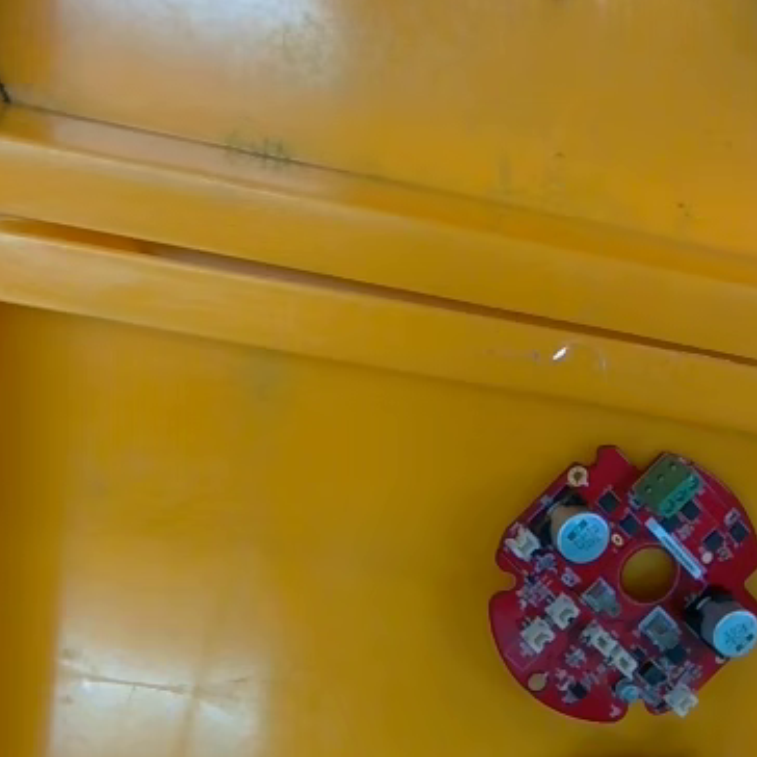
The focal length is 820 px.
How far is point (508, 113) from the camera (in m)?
0.22
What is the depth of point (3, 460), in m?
0.25
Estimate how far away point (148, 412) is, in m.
0.25
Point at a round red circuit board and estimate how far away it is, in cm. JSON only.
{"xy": [577, 637], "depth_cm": 26.1}
